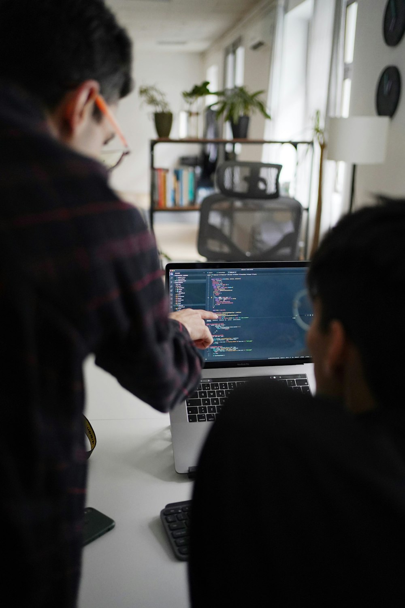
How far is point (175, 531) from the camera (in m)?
0.912
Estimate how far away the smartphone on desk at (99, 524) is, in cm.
91.9
